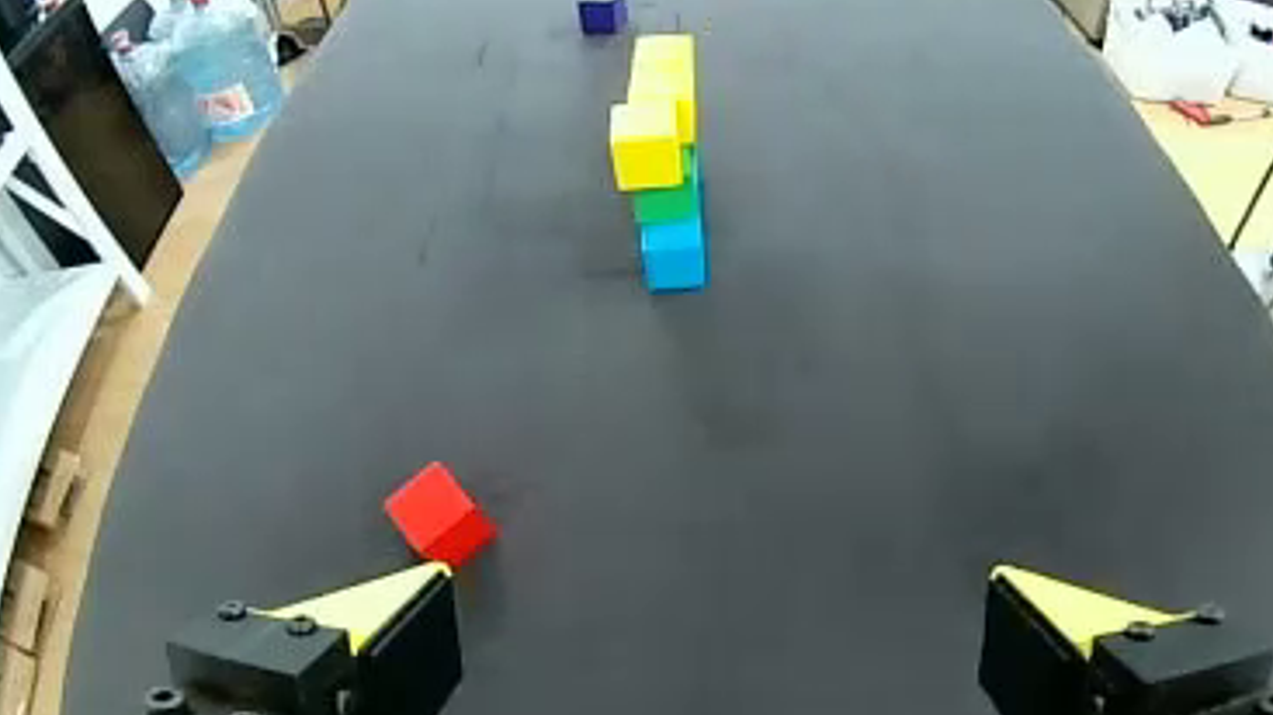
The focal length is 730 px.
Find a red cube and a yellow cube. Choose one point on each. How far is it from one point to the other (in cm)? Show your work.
Red cube: at (431, 505), depth ≈ 27.8 cm
Yellow cube: at (639, 130), depth ≈ 32.6 cm
Difference in the image plane ≈ 18.2 cm
Depth difference = 32.6 - 27.8 = 4.8 cm
Distance = √(difference in the image plane² + depth difference²) = √(18.2² + 4.8²) = 18.8 cm
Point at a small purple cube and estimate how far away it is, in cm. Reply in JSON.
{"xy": [601, 8], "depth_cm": 53.8}
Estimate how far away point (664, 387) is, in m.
0.34
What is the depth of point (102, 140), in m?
1.32
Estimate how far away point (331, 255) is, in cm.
41.0
